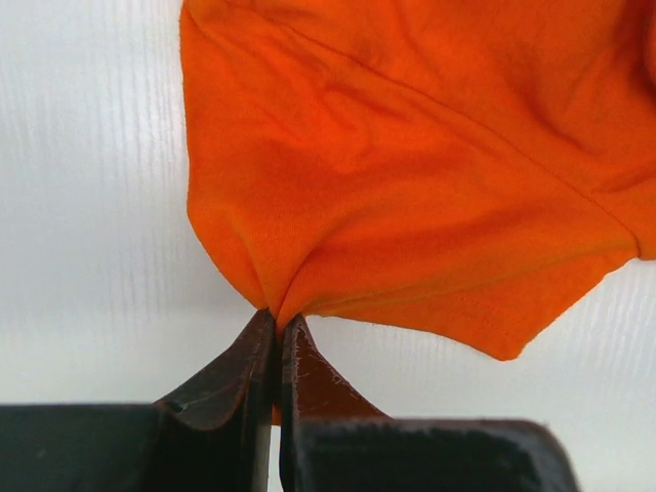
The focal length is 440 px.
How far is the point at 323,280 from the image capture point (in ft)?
0.556

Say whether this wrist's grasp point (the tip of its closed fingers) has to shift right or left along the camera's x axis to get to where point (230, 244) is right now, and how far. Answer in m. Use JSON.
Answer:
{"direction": "left", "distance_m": 0.022}

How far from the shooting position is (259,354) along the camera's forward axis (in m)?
0.103

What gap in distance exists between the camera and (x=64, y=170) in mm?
173

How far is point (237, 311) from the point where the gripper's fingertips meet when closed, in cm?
5.0

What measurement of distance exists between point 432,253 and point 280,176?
0.215 ft

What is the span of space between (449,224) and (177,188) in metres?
0.110

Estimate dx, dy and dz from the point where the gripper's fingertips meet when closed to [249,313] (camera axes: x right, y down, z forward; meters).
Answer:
(-0.019, 0.004, 0.044)

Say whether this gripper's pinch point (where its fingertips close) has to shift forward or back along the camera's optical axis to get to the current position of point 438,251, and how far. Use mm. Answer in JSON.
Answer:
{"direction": "forward", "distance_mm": 26}

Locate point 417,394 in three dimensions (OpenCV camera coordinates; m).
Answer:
(0.041, 0.068, 0.204)

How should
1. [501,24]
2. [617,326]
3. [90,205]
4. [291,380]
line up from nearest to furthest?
[291,380] < [501,24] < [90,205] < [617,326]

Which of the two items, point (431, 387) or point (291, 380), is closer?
point (291, 380)

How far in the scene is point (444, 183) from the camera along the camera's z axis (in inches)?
6.66

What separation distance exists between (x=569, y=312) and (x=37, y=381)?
244 mm

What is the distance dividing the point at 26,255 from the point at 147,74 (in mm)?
94

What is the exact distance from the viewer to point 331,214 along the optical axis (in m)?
0.164

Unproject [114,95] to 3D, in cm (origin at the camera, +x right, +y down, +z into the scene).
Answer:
(-8.4, -5.9, 16.7)

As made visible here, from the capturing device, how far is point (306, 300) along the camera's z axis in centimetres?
16.9

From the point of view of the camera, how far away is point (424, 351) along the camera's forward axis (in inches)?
7.82

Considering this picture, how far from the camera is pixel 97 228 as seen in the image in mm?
180

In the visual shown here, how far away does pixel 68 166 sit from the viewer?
0.173 m

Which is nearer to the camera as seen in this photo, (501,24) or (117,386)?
(501,24)

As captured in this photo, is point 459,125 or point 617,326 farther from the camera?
point 617,326

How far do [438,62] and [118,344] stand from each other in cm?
17.7

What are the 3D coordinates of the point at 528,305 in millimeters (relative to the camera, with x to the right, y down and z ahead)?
(84, 25, 190)

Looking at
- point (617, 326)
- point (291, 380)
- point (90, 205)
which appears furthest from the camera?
point (617, 326)

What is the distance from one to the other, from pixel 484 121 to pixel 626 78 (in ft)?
0.173
